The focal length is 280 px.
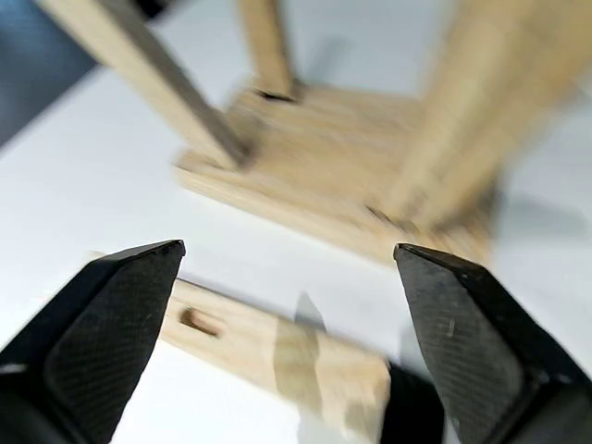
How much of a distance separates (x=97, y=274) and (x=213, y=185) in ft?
0.586

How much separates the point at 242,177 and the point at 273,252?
0.066 metres

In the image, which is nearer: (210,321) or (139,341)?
(139,341)

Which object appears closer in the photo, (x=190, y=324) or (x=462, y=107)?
(x=462, y=107)

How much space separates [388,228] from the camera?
0.583ft

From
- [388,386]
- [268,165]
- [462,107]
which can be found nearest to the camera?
[462,107]

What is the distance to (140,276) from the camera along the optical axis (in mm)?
75

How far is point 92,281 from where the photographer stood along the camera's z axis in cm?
6.2

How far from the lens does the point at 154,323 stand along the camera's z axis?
0.082m

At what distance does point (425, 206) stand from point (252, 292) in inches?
4.78

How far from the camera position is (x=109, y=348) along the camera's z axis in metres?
0.062

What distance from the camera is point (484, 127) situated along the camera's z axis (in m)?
0.093

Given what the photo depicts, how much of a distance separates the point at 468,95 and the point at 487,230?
0.112 meters

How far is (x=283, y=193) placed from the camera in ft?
0.679

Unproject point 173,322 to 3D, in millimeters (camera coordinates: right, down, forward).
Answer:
(-79, 54, 178)

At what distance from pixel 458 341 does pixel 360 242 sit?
0.127 meters

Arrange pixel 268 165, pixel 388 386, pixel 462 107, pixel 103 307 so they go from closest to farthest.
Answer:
1. pixel 103 307
2. pixel 462 107
3. pixel 388 386
4. pixel 268 165

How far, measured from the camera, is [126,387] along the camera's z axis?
2.67 inches

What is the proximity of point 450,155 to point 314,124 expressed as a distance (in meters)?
0.157

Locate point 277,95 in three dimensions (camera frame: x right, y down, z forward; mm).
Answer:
(-19, -136, 268)

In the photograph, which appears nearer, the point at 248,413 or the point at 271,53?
the point at 248,413

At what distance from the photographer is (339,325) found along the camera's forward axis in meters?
0.173

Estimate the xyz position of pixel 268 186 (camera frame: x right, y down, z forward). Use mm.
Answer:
(-22, -39, 213)
